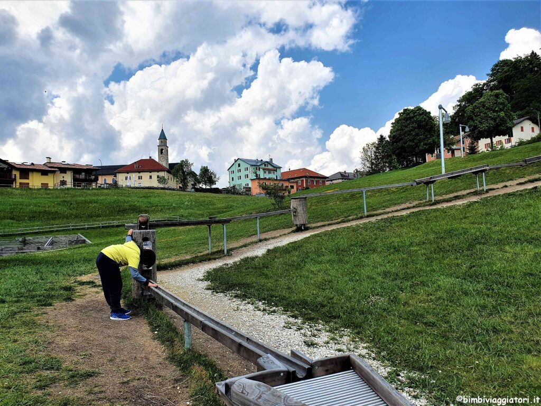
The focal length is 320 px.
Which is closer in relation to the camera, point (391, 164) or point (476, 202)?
point (476, 202)

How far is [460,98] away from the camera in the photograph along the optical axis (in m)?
79.8

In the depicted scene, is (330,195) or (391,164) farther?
(391,164)

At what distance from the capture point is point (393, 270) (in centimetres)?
680

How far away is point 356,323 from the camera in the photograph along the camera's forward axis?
15.7 ft

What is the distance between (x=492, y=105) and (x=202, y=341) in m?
59.0

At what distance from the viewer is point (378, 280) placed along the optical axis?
21.1 ft

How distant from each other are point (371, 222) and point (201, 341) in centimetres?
865

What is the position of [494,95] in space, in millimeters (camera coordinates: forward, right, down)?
(51344, 35452, -16912)

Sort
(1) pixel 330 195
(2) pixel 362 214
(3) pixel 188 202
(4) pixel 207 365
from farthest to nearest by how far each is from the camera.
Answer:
(3) pixel 188 202
(1) pixel 330 195
(2) pixel 362 214
(4) pixel 207 365

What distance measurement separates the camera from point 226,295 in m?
6.82

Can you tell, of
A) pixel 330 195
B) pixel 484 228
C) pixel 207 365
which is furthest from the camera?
pixel 330 195

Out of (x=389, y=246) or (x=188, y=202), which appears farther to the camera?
(x=188, y=202)

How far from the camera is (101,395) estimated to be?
298cm

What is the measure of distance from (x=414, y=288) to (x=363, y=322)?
1.61 m

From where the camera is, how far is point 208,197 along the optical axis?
56188 millimetres

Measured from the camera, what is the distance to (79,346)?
4.05 meters

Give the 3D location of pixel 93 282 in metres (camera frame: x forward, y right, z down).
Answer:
(8.23, -4.48, 2.01)

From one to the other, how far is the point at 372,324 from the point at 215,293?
3554 millimetres

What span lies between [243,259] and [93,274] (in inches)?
173

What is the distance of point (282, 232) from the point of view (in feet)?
48.0

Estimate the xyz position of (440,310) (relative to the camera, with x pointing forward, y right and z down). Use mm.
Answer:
(4859, 2549, 1608)

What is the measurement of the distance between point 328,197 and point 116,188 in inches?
1821
